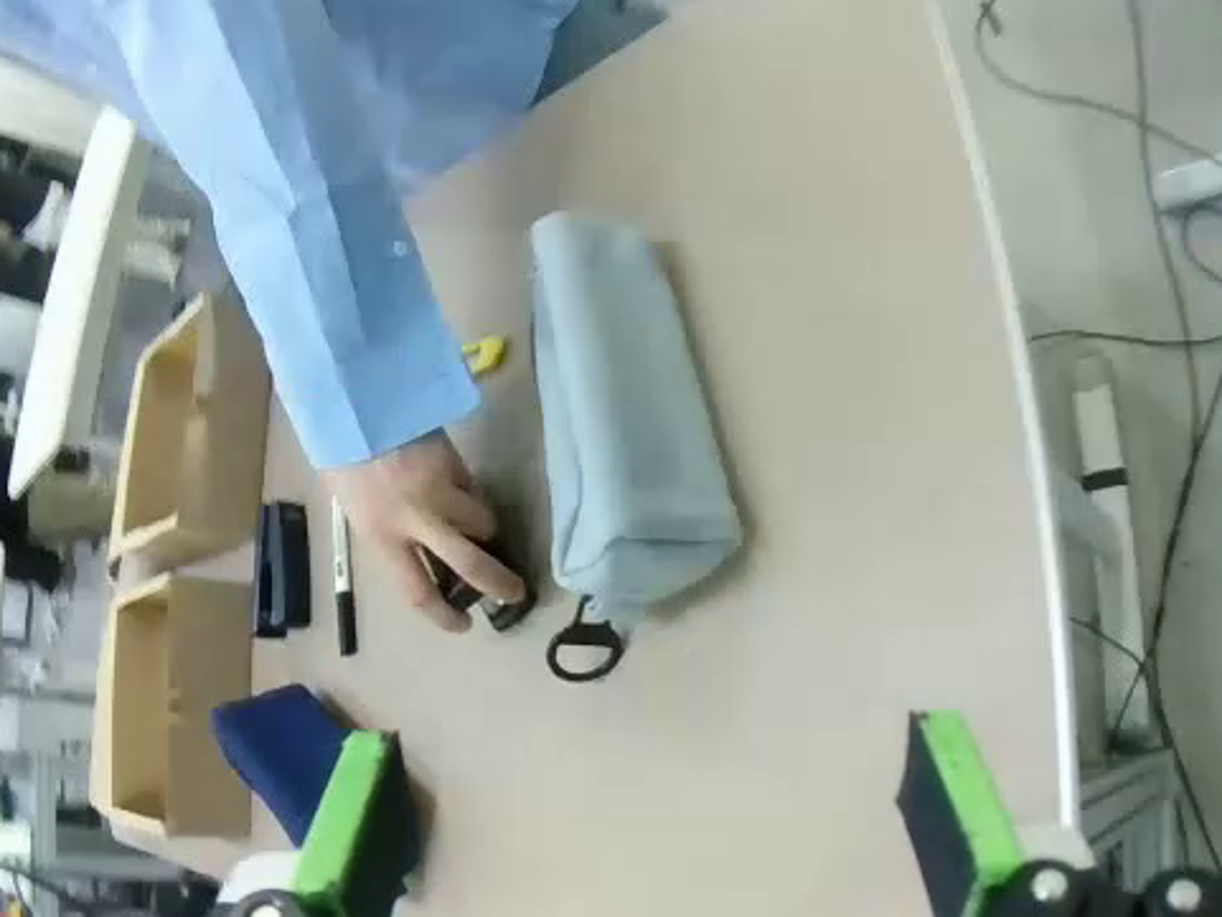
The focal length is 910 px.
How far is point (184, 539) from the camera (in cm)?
82.8
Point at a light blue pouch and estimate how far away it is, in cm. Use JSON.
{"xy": [646, 522], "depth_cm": 40.1}
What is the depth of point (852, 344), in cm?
42.7
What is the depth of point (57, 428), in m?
1.871
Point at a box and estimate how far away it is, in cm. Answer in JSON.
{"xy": [179, 631], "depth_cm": 75.8}
